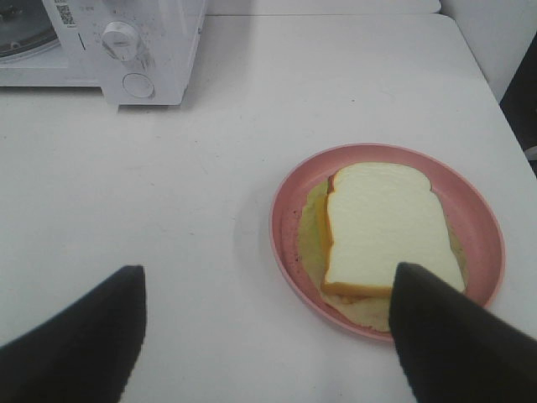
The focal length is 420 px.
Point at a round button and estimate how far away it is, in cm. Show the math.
Position in the image: (138, 86)
Opposite edges: (123, 85), (153, 85)
Apparent span = 153 - 123 = 30 px
Real span: about 3.5 cm
Distance = focal length * real span / apparent span = 420 * 3.5 / 30 = 49.0 cm
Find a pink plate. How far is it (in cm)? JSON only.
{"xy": [468, 213], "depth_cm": 41.5}
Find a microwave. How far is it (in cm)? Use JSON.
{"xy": [131, 48], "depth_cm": 44.4}
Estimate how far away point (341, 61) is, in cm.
60.9
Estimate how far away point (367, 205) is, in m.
0.372
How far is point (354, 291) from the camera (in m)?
0.332
